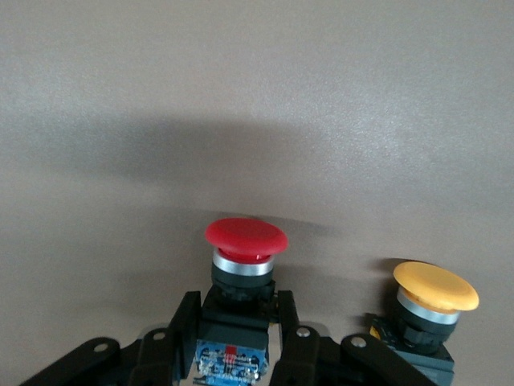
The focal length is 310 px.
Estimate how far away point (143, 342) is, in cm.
11.3
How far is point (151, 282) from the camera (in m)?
0.180
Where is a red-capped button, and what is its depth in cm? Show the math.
Position in the image: (246, 240)
Endpoints: (208, 240), (287, 240)
Size in pixels = 287 - 208 = 79 px
Physical size: about 3.6 cm
Depth = focal length * physical size / size in pixels = 310 * 3.6 / 79 = 14.1 cm
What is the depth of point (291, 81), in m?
0.154
